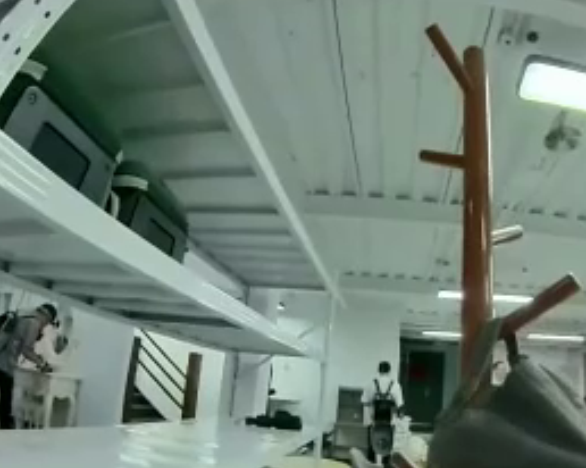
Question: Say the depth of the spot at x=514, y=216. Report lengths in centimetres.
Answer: About 251.6 centimetres.

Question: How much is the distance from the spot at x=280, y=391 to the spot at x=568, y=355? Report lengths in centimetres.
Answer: About 431.4 centimetres.

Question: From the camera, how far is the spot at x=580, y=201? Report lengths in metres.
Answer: About 2.154 metres.

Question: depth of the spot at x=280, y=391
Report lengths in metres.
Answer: About 4.712 metres.

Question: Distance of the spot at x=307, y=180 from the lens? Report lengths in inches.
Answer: About 113.7 inches.

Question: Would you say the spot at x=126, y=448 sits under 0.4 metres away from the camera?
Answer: No.

